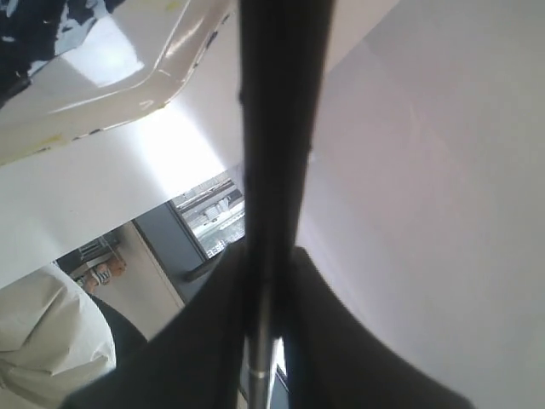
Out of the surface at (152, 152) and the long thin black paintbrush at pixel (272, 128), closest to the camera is the long thin black paintbrush at pixel (272, 128).
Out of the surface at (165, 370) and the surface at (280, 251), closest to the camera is the surface at (165, 370).
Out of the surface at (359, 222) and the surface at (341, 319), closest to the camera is the surface at (341, 319).
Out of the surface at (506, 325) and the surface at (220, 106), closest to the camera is the surface at (220, 106).
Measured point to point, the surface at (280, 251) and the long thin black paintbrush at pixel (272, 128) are 3 centimetres apart.
